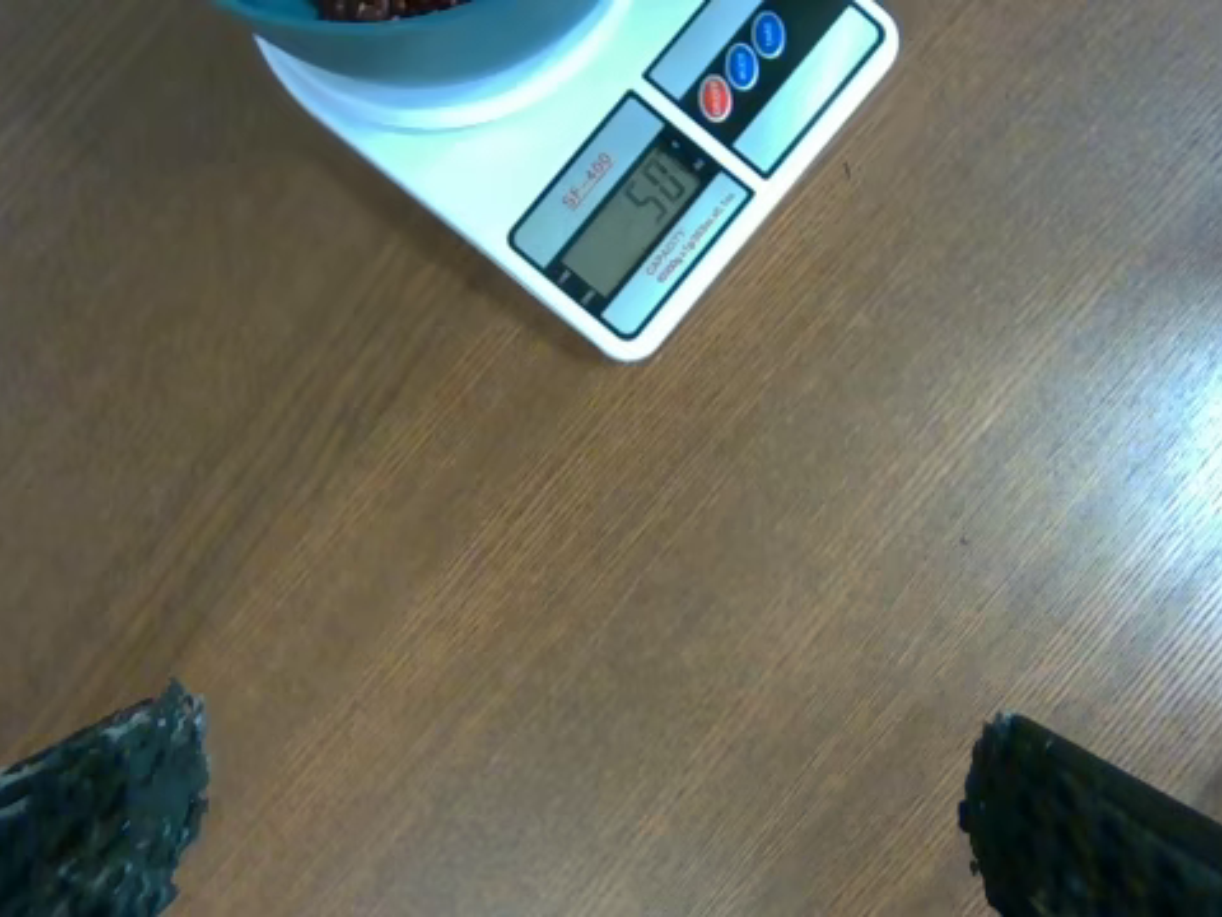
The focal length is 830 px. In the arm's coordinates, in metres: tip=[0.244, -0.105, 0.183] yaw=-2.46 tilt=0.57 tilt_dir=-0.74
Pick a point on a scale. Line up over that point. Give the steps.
Scale: at (607, 161)
Going straight down, the gripper lands at: (649, 615)
Error right in the picture ≈ -0.015 m
Error up in the picture ≈ 0.155 m
Picture right, in the arm's axes = (cos(yaw), sin(yaw)) = (cos(-2.46), sin(-2.46)) = (-0.777, -0.630)
Picture up, in the arm's axes = (-sin(yaw), cos(yaw)) = (0.630, -0.777)
Move = error right × picture right + error up × picture up = -0.015 × (-0.777, -0.630) + 0.155 × (0.630, -0.777) = (0.109, -0.111) m
Target = tip + move = (0.244, -0.105) + (0.109, -0.111) = (0.353, -0.216) m
Length of the move = √(0.109² + (-0.111)²) = 0.156 m
Lined up before moving (within 0.02 m)? 0.156 ≥ 0.02, so no
